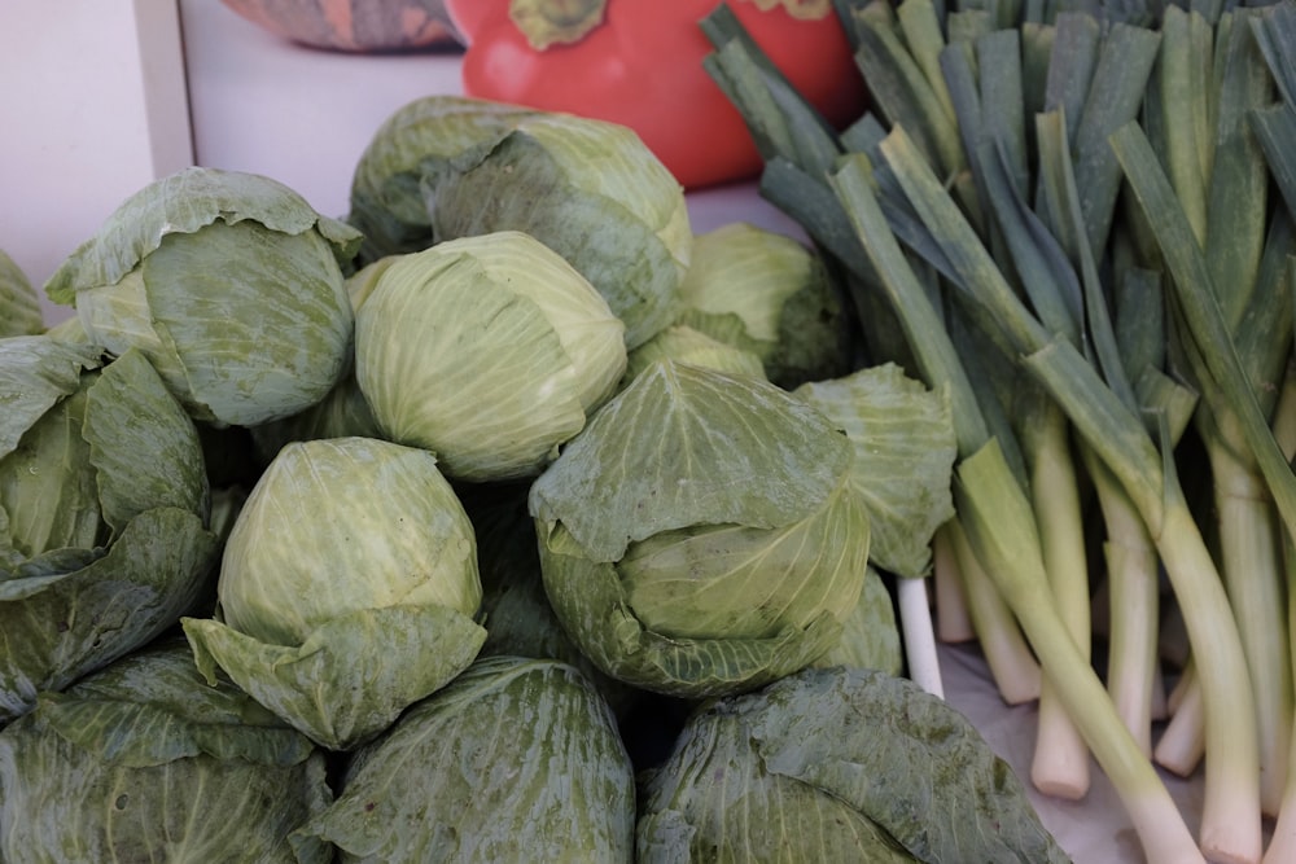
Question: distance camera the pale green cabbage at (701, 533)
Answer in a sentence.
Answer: The estimated depth of the pale green cabbage at (701, 533) from the camera is 627 millimetres.

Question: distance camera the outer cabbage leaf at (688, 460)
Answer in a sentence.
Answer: The estimated depth of the outer cabbage leaf at (688, 460) from the camera is 634 millimetres.

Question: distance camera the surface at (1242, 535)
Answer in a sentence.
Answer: The estimated depth of the surface at (1242, 535) from the camera is 837 millimetres.

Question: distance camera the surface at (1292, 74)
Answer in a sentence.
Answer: The estimated depth of the surface at (1292, 74) from the camera is 832 millimetres.

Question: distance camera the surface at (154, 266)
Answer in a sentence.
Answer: The estimated depth of the surface at (154, 266) from the camera is 653 millimetres.

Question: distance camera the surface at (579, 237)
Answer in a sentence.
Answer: The estimated depth of the surface at (579, 237) from the camera is 794 millimetres.

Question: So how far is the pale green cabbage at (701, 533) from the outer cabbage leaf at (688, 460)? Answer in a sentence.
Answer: The actual distance between the pale green cabbage at (701, 533) and the outer cabbage leaf at (688, 460) is close to 39 millimetres.

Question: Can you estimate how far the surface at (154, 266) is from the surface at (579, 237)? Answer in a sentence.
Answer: distance from the surface at (579, 237) to the surface at (154, 266) is roughly 266 millimetres

